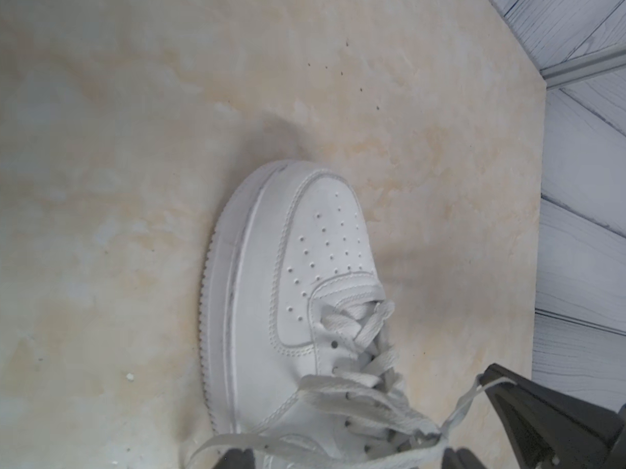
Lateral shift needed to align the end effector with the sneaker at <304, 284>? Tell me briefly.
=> Around 18mm left.
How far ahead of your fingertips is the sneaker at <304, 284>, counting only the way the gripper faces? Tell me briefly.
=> 93mm ahead.
